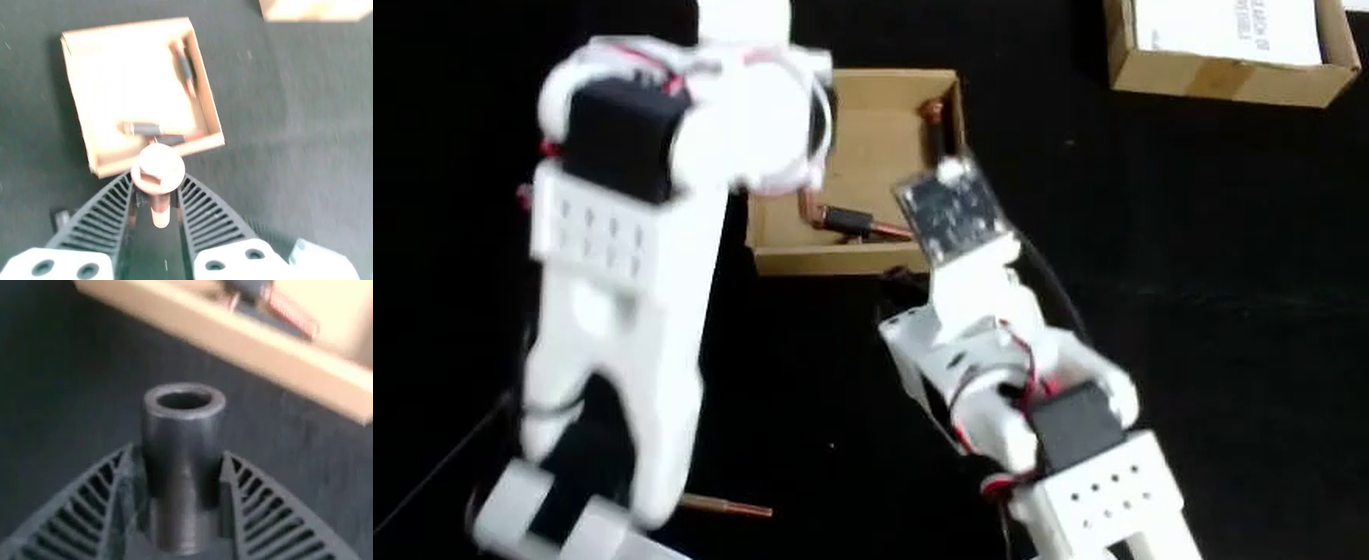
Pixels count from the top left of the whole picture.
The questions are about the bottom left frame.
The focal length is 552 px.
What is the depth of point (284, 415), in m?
0.255
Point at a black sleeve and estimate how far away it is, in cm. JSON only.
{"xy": [183, 465], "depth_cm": 12.2}
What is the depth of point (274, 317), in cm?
26.4
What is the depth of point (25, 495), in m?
0.237
